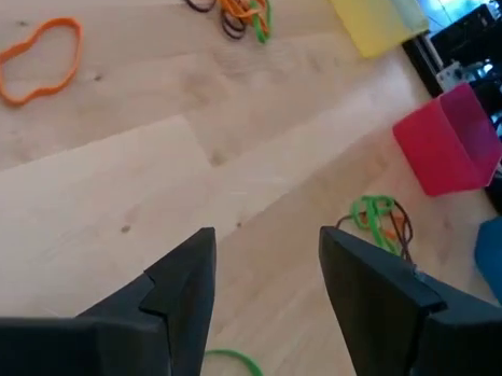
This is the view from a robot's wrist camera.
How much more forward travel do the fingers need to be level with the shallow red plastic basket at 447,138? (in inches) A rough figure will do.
I'd say 13 inches.
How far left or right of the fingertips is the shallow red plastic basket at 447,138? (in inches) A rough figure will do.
10 inches to the right.
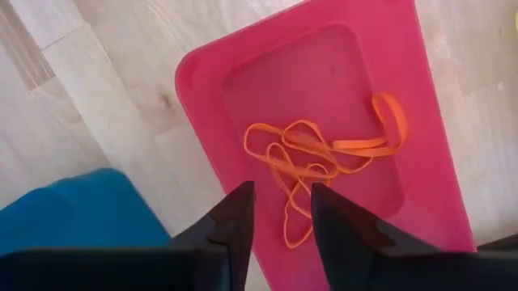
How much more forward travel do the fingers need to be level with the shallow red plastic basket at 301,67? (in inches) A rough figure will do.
I'd say 4 inches.
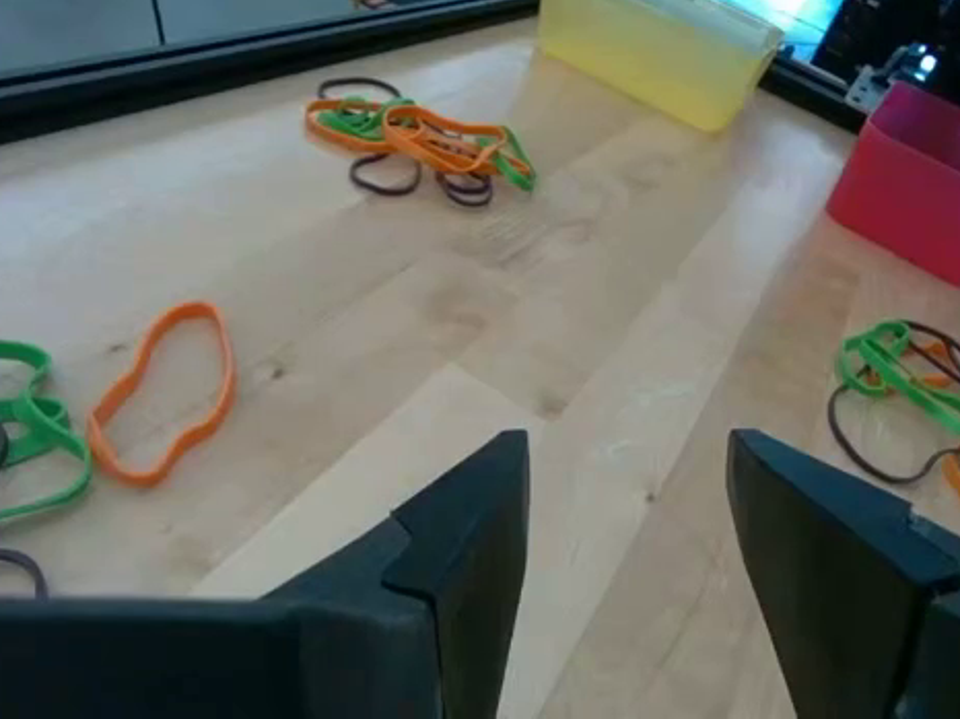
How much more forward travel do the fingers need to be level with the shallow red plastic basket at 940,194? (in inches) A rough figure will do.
I'd say 13 inches.
